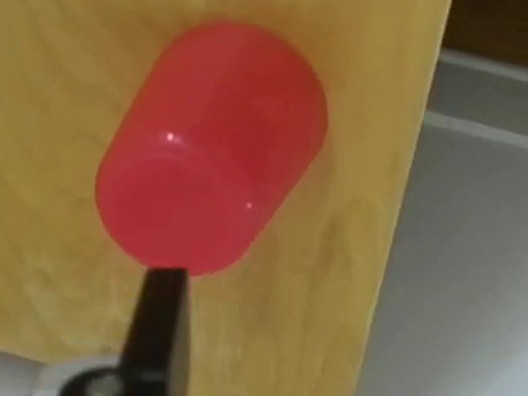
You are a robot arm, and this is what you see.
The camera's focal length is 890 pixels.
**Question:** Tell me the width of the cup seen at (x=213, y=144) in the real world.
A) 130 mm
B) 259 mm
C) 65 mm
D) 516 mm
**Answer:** C

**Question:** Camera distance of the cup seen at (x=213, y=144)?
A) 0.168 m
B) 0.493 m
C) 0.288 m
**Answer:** C

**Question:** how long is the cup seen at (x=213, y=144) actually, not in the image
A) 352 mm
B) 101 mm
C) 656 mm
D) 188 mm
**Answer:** B

